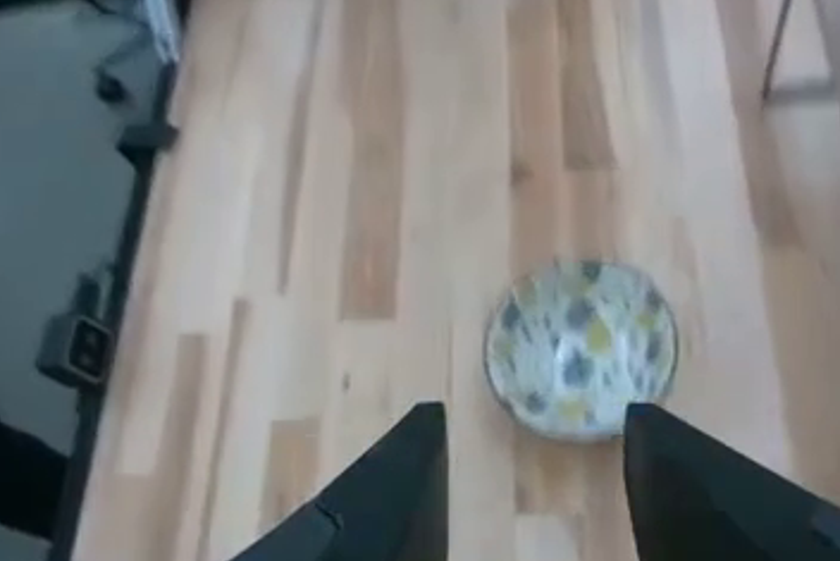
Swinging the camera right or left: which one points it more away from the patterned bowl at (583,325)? Left.
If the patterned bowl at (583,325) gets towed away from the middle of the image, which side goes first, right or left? Right.
